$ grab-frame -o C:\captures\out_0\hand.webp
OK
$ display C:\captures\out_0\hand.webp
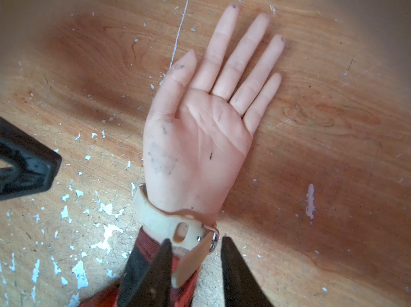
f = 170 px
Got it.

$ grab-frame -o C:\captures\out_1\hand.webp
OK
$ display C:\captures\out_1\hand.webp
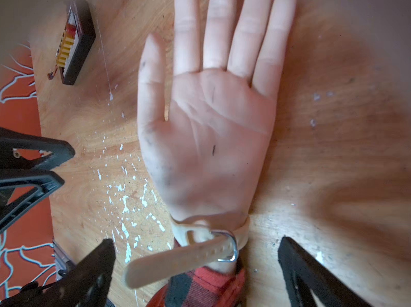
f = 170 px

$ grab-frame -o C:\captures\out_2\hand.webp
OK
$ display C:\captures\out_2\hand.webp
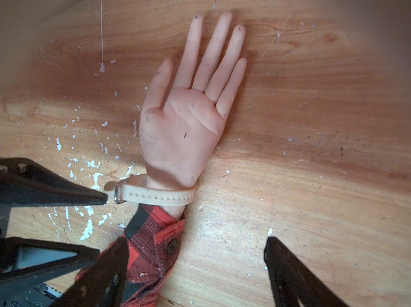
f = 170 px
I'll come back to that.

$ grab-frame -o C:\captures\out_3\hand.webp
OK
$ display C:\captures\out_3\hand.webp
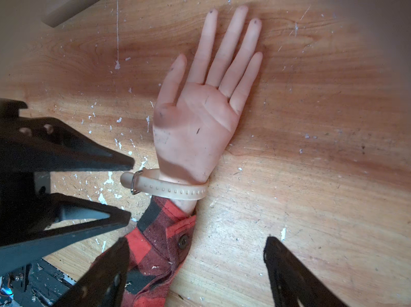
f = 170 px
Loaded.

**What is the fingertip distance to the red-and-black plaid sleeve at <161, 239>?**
Approx. 9.0 centimeters.

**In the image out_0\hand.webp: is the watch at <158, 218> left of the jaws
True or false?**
True.

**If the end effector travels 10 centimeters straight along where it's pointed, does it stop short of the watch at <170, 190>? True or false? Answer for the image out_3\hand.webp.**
False.

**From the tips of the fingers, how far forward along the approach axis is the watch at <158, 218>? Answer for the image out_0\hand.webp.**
Approx. 2.6 centimeters.

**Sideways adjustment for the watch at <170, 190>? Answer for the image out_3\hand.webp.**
Left 2.8 centimeters.

